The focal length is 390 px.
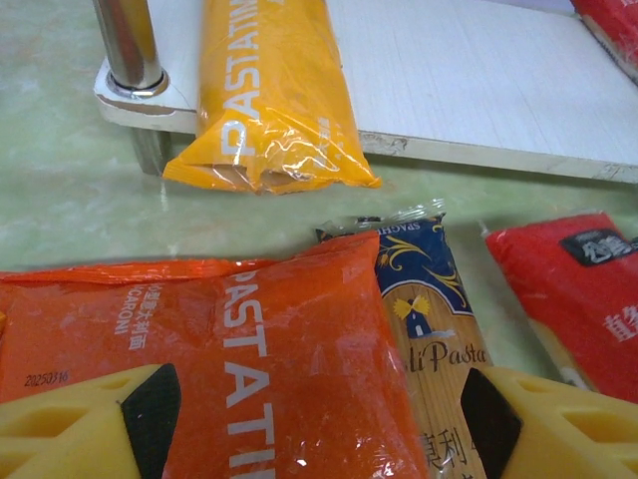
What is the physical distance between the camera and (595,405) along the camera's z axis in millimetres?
70

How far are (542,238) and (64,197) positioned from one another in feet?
0.91

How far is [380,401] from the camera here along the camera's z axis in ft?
0.49

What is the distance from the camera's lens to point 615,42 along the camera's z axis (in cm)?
32.9

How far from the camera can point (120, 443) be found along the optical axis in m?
0.07

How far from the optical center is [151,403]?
80 millimetres

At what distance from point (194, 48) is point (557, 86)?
258 mm

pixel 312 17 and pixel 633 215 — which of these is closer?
pixel 312 17

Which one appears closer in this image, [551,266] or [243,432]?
[243,432]

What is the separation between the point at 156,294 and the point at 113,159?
136 mm

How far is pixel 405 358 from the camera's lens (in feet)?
0.61

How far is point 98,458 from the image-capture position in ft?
0.20

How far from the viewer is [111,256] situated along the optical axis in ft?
0.72

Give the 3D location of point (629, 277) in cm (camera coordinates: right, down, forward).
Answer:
(14.8, 1.8, 18.5)

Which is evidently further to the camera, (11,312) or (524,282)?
(524,282)

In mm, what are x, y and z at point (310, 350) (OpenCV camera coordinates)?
(-3, 43, 150)

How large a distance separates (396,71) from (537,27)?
17.5 cm

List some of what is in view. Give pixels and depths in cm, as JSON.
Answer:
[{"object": "dark blue pack", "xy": [429, 334], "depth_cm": 19.2}, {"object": "yellow pack", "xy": [270, 90], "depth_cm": 17.0}]
